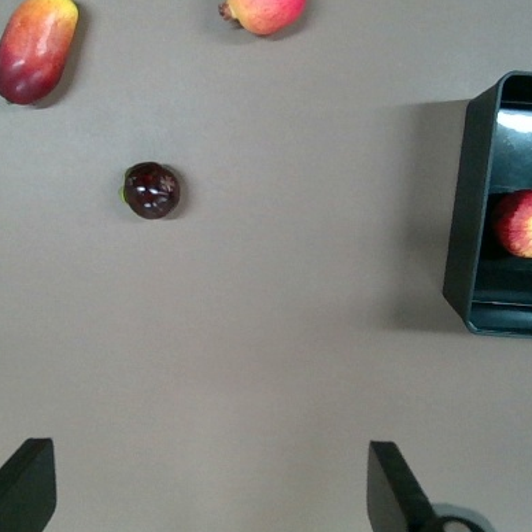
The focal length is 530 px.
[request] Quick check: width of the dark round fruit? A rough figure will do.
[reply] Looks like 6 cm.
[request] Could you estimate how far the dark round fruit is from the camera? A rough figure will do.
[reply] I'd say 55 cm.
